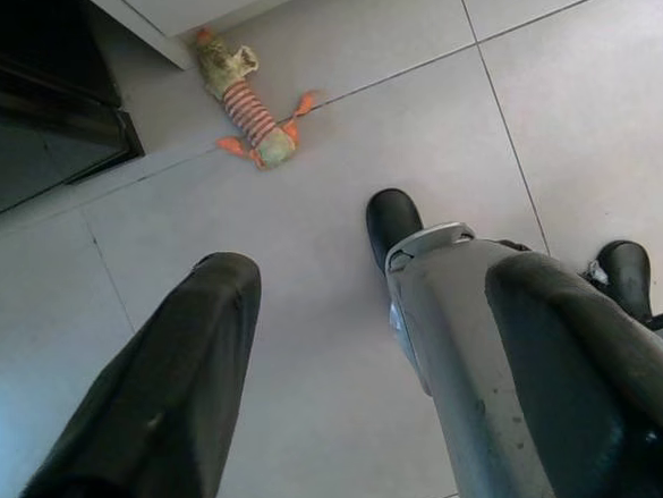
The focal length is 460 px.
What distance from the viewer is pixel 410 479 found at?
0.64m

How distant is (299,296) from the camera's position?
611 mm

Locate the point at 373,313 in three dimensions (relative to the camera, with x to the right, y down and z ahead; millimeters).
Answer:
(57, 87, 611)

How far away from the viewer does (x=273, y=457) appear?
2.104ft

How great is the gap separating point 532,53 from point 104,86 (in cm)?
53.3

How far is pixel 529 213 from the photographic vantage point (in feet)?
1.91

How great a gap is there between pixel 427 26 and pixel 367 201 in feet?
0.74

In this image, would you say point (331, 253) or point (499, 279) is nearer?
point (499, 279)

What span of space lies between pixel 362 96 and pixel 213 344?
54.6 centimetres

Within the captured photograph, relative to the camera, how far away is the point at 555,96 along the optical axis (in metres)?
0.56

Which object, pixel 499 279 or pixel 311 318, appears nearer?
pixel 499 279

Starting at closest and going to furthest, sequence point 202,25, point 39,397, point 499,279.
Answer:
point 499,279, point 202,25, point 39,397

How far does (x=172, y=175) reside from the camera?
603mm

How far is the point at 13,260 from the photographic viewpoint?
2.092 feet

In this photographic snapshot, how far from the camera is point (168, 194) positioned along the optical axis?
1.993 feet

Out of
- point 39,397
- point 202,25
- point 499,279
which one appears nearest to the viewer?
point 499,279

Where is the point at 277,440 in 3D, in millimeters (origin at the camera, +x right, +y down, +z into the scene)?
(-75, 267, 638)

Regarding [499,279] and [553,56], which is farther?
[553,56]

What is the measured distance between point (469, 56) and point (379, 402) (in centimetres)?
46.7

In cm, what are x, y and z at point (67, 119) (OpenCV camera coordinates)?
(-28.1, -13.8, 49.7)

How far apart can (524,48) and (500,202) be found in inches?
7.48

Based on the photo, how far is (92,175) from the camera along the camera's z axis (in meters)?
0.61

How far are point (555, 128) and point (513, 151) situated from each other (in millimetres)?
58
